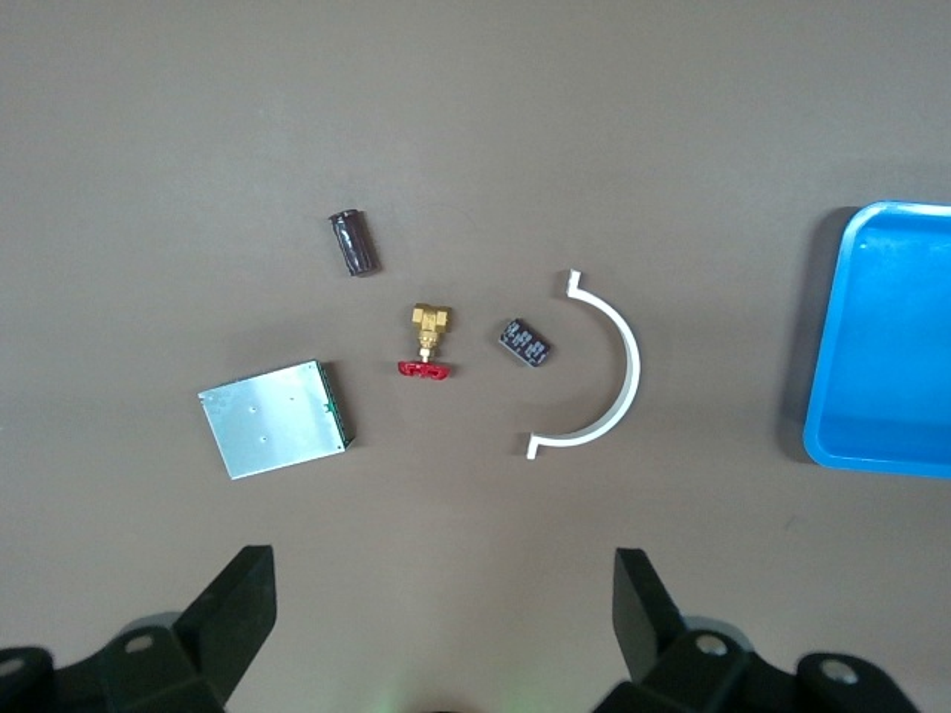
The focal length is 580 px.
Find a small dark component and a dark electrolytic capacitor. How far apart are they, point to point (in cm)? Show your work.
Small dark component: pixel (520, 337), depth ≈ 57.4 cm
Dark electrolytic capacitor: pixel (348, 223), depth ≈ 56.0 cm
Difference across the image ≈ 20.2 cm
Depth difference = 57.4 - 56.0 = 1.4 cm
Total distance = sqrt(difference across the image^2 + depth difference^2) = sqrt(20.2^2 + 1.4^2) = 20.2 cm
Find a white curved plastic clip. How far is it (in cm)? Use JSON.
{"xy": [632, 378], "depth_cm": 57.7}
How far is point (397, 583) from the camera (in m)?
0.658
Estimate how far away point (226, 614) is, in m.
0.122
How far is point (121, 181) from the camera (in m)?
0.581
